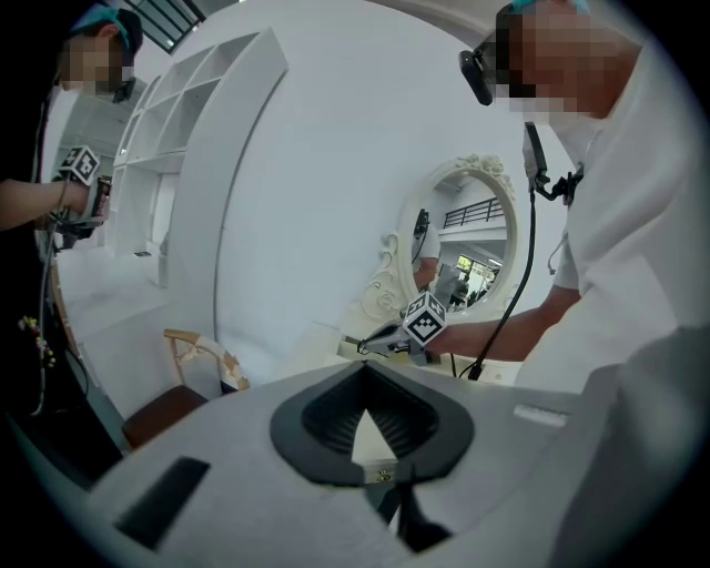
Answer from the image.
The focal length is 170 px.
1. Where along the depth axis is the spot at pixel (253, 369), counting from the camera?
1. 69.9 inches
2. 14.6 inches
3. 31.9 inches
3
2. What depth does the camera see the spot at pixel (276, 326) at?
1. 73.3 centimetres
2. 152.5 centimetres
1
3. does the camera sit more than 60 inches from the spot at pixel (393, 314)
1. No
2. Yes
1
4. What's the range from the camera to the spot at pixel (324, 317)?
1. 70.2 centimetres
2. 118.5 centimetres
1
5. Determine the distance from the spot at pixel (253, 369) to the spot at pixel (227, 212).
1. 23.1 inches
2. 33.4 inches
2
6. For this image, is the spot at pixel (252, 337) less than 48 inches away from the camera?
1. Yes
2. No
1
